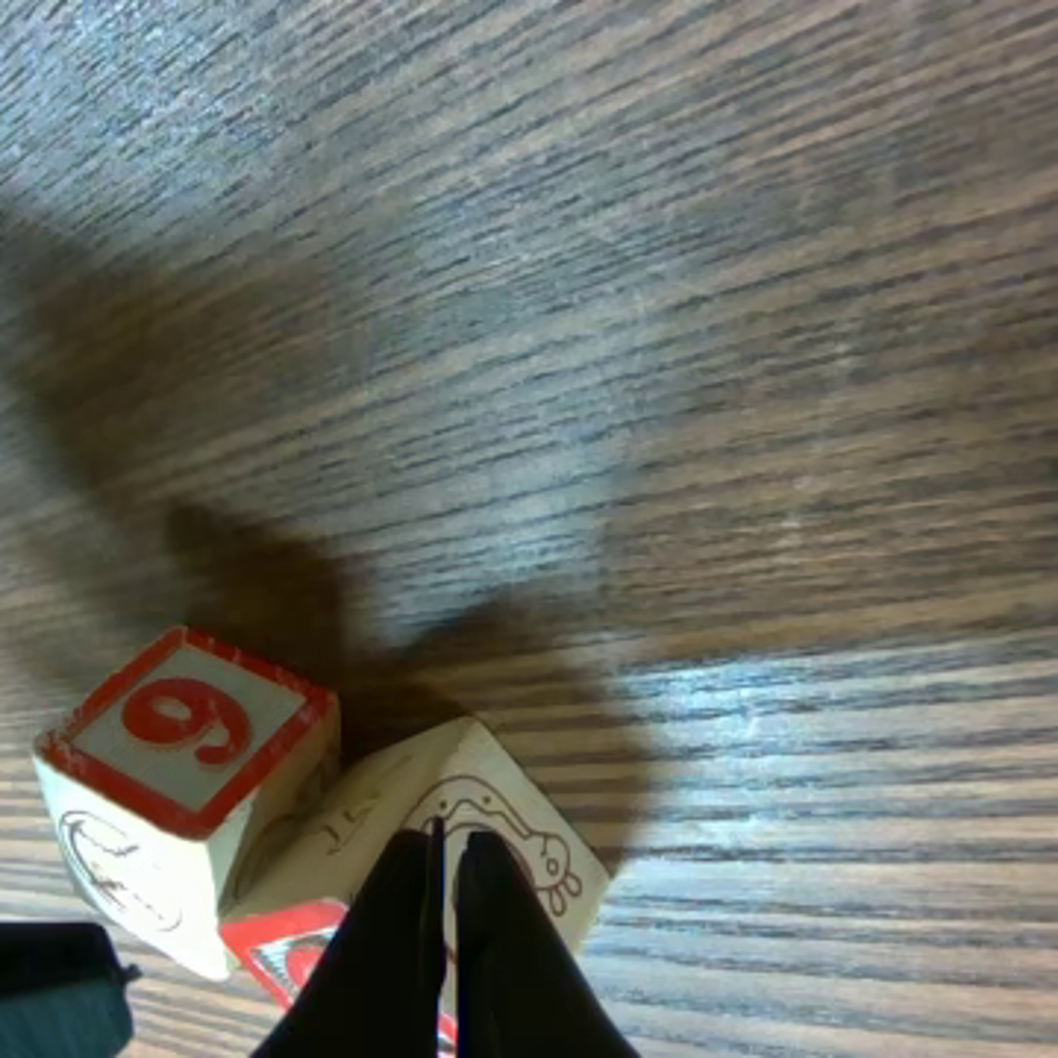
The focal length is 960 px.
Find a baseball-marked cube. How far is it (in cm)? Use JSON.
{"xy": [186, 759], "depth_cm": 11.9}
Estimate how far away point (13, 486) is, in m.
0.143
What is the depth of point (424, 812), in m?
0.109
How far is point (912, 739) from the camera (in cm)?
8.9
